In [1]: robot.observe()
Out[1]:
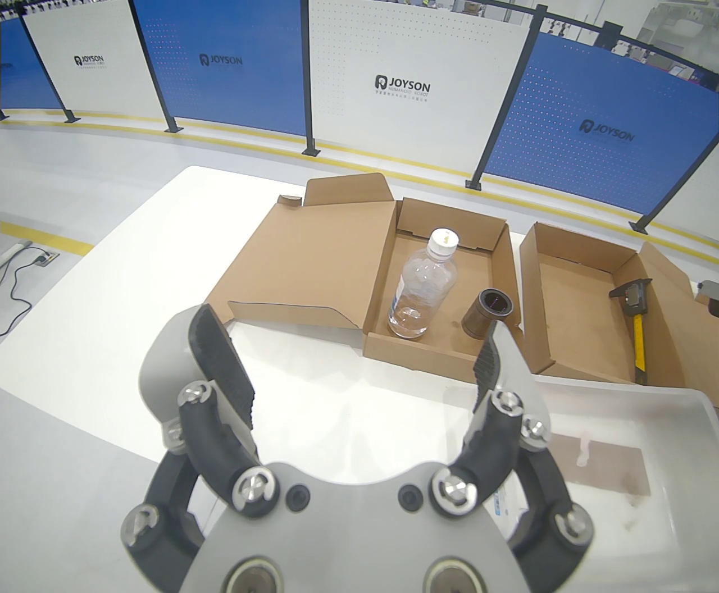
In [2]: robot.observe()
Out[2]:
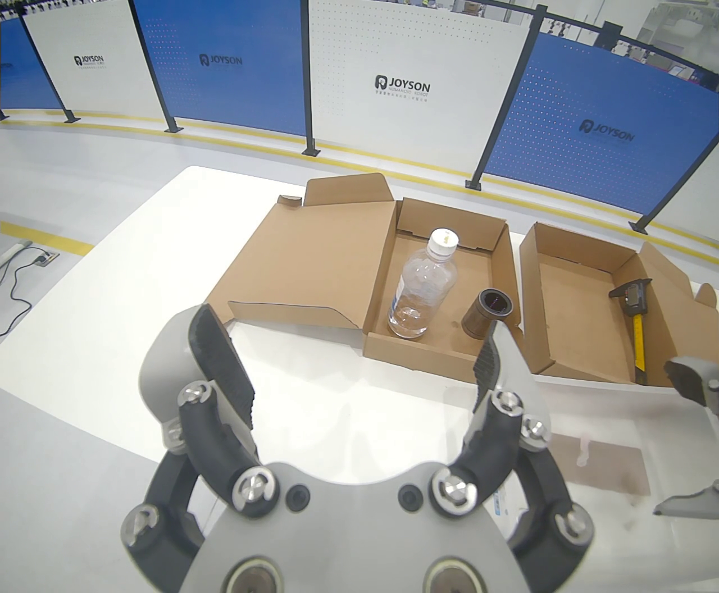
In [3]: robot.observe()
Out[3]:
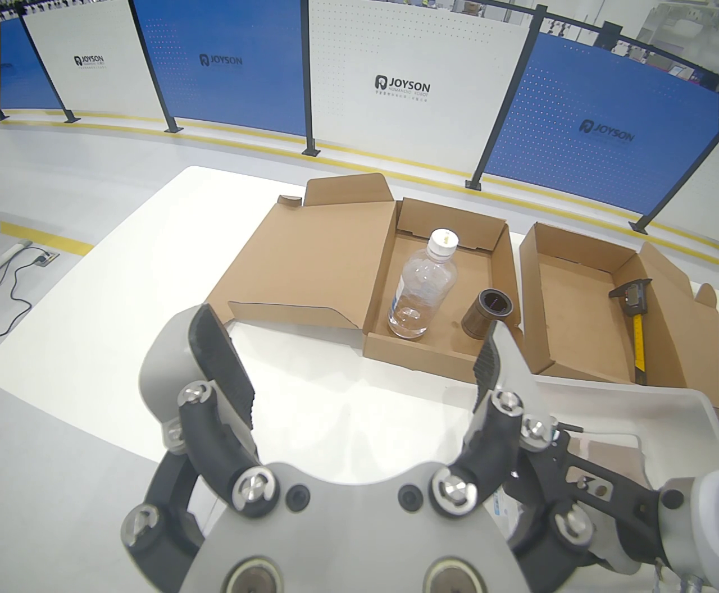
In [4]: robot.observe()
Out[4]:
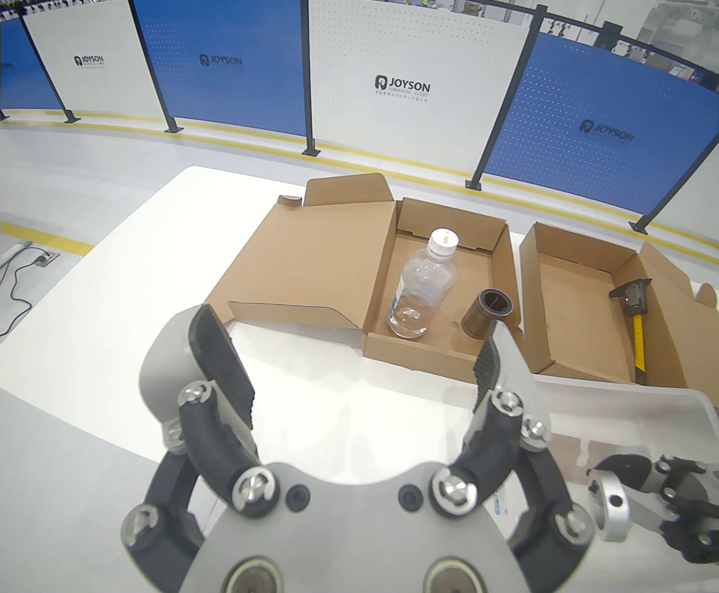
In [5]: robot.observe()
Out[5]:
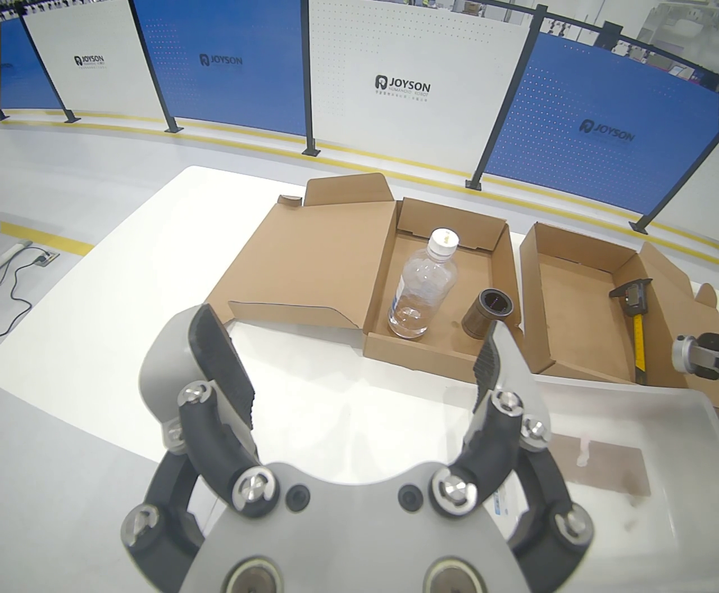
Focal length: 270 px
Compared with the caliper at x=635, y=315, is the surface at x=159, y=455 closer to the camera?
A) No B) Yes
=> B
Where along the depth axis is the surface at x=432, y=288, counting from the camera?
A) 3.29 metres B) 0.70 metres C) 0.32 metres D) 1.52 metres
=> C
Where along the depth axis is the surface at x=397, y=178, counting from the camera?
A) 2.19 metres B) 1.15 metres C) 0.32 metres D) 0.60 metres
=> A
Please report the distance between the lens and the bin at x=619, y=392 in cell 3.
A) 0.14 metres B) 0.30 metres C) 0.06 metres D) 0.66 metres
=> B
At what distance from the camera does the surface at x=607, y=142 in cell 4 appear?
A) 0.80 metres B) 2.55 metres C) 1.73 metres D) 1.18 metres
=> C
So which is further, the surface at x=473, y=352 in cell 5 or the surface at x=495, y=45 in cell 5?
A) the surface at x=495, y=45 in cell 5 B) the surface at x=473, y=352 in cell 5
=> A
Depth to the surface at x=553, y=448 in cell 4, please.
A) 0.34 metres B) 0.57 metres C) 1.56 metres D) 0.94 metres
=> A
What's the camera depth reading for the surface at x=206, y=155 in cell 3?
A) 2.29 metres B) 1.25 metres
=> A
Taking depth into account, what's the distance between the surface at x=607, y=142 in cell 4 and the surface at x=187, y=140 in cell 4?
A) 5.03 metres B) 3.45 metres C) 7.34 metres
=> B
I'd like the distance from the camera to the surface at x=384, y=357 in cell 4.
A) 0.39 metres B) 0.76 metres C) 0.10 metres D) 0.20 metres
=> A
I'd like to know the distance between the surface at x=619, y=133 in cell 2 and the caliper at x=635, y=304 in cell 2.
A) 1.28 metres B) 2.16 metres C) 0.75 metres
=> B
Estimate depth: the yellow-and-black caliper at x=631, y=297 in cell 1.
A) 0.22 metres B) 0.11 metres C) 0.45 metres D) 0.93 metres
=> C
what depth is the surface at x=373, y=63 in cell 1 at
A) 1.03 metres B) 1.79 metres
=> B
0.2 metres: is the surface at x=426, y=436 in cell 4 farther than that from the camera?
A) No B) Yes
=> B
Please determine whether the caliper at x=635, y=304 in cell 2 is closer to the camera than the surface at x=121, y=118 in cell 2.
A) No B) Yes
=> B
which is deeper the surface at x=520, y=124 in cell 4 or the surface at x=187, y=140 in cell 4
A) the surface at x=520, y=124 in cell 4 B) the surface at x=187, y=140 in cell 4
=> B
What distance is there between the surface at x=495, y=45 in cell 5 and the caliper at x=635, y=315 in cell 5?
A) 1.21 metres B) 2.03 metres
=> B
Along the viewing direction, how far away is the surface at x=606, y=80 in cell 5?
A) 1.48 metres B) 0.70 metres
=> A
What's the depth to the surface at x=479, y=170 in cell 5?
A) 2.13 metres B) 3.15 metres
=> A
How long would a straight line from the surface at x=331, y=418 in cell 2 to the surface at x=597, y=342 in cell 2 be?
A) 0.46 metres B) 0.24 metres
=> A
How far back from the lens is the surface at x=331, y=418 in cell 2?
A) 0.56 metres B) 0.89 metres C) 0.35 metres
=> C
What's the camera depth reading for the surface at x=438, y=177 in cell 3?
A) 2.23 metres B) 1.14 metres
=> A
